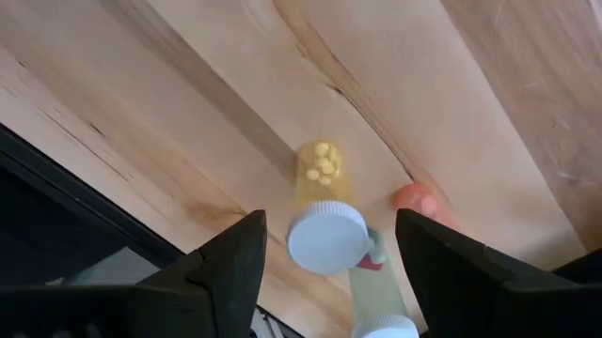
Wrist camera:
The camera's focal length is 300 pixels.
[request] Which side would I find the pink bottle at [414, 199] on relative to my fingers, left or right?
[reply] Right
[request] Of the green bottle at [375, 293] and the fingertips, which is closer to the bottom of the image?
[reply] The green bottle at [375, 293]
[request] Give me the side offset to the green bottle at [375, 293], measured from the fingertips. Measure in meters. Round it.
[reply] 0.02 meters right
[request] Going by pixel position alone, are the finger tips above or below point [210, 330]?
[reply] Above
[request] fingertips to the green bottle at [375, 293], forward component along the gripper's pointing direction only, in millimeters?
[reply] ~14 millimeters
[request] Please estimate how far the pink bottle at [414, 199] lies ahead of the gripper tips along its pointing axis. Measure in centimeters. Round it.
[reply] ~4 centimeters
